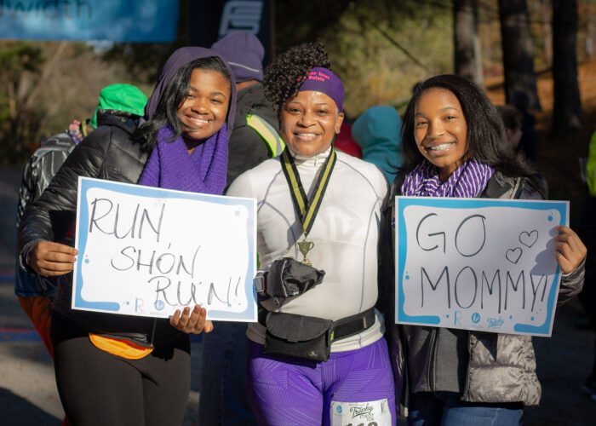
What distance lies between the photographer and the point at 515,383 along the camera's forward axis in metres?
2.44

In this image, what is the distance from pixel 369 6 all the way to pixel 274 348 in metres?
14.9

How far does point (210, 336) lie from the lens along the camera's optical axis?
3418 mm

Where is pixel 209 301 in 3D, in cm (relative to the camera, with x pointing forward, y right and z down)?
(253, -32, 32)

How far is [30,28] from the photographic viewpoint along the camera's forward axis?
9742 millimetres

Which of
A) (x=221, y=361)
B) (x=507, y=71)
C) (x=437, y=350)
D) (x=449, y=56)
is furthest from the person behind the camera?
(x=449, y=56)

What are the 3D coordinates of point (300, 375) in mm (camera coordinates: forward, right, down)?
(2545, 11, 587)

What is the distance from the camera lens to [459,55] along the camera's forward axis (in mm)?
14398

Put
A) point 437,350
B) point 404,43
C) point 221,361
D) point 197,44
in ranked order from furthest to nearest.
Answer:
point 404,43 → point 197,44 → point 221,361 → point 437,350

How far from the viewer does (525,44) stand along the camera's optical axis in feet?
44.0

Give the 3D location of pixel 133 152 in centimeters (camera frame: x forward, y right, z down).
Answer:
(271, -63, -23)

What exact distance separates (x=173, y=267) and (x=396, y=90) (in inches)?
763

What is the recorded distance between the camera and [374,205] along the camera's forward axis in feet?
8.71

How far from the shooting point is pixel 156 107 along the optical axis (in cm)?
276

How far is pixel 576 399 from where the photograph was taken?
524cm

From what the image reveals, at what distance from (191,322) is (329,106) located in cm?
95

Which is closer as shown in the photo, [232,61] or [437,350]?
[437,350]

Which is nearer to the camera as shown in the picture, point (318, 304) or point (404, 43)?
point (318, 304)

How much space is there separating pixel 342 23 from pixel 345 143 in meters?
12.2

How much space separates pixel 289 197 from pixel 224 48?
5.45 feet

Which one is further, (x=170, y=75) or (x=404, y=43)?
(x=404, y=43)

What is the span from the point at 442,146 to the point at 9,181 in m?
20.1

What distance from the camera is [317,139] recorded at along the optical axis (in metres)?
2.63
